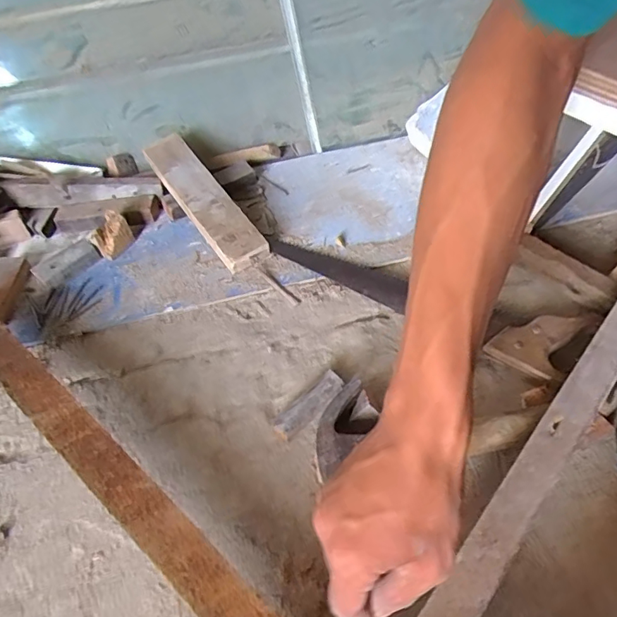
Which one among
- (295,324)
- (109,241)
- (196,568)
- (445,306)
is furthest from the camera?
(109,241)

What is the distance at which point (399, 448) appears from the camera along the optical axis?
28.0 centimetres

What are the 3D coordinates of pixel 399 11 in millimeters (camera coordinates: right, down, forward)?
(124, -408, 688)

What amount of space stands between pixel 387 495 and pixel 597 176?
0.538m

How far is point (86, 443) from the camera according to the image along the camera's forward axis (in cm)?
41.4

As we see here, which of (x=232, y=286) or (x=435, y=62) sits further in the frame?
(x=435, y=62)

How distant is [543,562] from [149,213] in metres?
0.545

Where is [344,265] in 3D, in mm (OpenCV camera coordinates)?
(40, -49, 567)

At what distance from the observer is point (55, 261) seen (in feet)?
1.880

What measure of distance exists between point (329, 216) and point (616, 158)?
363 mm

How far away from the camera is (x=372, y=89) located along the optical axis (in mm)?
696

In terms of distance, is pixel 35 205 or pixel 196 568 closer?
pixel 196 568

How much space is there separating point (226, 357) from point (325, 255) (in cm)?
16.5

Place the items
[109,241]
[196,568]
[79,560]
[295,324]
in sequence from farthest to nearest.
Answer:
[109,241] → [295,324] → [79,560] → [196,568]

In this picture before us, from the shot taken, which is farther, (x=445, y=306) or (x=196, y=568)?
(x=196, y=568)

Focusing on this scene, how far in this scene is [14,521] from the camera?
424mm

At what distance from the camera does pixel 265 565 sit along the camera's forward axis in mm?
387

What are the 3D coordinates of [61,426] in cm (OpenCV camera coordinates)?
(-20.9, 10.0, 42.4)

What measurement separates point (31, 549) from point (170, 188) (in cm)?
40.0

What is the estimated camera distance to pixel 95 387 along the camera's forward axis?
0.502 meters

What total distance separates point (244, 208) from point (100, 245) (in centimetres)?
17.7

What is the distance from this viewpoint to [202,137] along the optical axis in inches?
26.43

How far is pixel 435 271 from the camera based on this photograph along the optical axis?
0.954 feet
